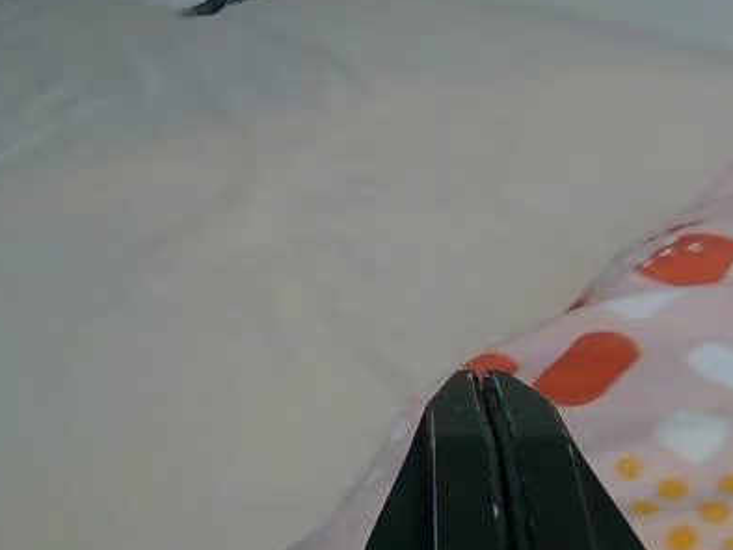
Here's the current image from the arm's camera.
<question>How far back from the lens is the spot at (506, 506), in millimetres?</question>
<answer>Approximately 76 millimetres</answer>
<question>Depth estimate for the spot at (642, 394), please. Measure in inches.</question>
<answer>Approximately 8.7 inches</answer>
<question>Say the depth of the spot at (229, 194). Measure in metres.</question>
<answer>Approximately 0.554 metres</answer>
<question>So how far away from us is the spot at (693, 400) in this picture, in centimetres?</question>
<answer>Approximately 21.6 centimetres</answer>
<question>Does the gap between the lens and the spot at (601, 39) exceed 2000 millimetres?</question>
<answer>No</answer>
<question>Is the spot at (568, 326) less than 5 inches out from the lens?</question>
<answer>No</answer>
